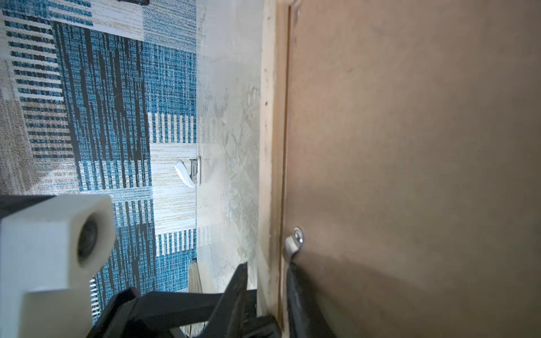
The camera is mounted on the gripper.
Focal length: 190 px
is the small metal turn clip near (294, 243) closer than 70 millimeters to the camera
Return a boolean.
false
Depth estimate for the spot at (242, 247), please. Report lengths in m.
It's 0.198 meters away.
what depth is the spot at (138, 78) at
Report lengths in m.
0.429 meters.
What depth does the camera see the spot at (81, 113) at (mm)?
The camera is 402 millimeters from the spot at (81, 113).
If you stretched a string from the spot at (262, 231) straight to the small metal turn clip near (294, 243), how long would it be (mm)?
approx 20 millimeters
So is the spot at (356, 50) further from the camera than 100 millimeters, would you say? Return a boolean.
false
